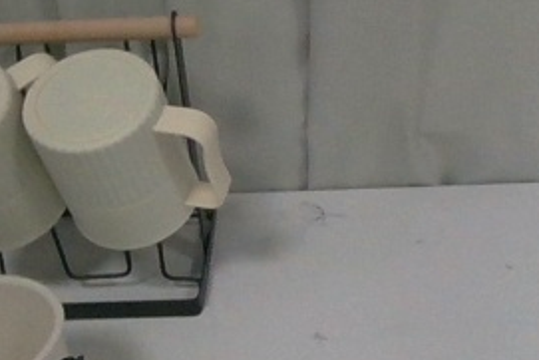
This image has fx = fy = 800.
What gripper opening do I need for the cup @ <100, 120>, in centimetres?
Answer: 8.0 cm, roughly.
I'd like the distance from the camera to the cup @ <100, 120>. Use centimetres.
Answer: The cup @ <100, 120> sits about 41.4 cm away.
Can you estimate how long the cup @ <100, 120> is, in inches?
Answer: Probably 4.5 in.
